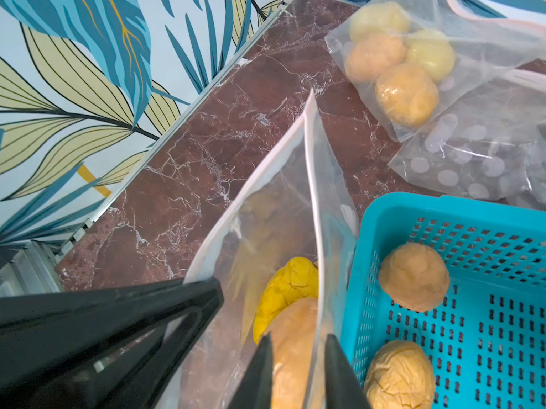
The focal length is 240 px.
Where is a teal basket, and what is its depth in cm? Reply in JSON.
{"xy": [532, 340], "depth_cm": 25.1}
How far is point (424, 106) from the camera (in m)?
0.317
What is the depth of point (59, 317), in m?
0.075
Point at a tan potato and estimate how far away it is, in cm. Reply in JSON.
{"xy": [413, 271], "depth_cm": 22.0}
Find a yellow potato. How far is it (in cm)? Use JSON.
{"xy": [406, 91], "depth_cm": 31.7}
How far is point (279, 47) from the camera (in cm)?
48.0
